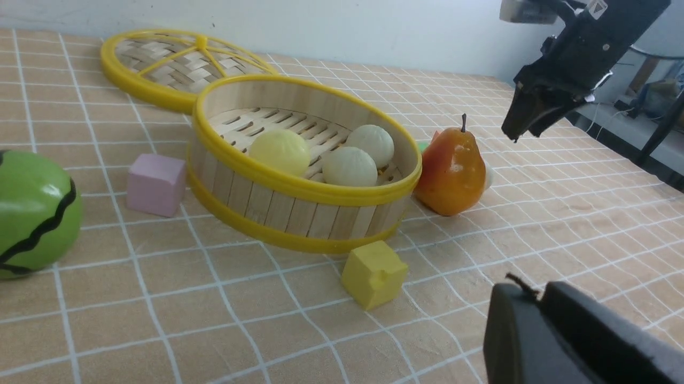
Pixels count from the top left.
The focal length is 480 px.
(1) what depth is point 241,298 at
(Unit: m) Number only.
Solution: 0.338
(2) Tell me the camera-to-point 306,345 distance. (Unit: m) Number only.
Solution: 0.320
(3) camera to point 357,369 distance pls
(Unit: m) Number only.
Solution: 0.316
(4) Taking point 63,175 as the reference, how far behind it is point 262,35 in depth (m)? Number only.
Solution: 0.480
